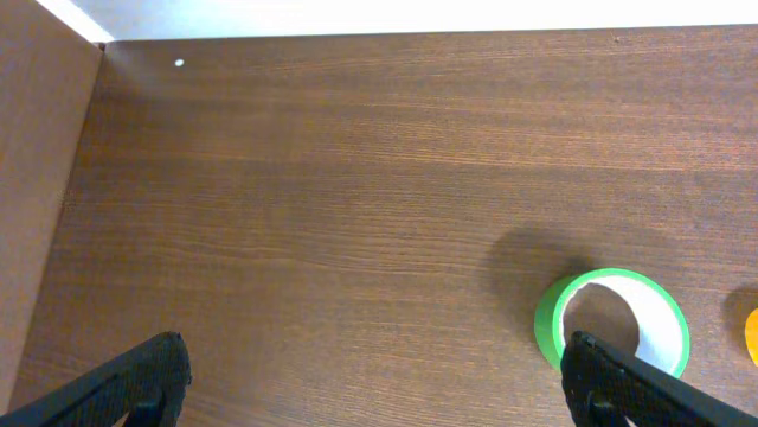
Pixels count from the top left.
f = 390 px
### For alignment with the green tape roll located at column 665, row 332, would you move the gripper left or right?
Right

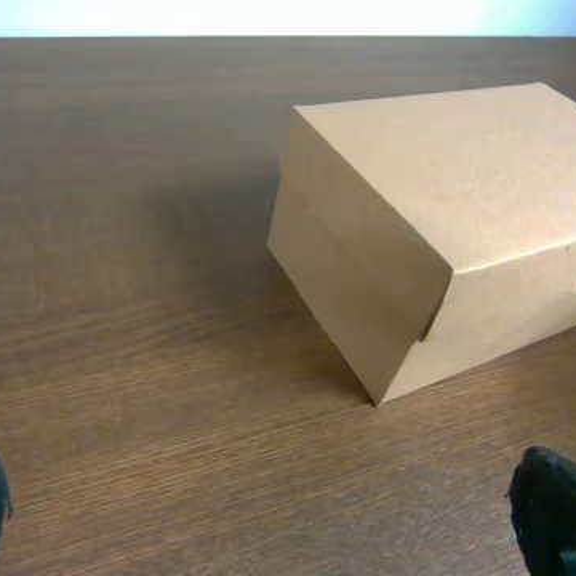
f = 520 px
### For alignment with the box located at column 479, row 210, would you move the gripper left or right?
Right

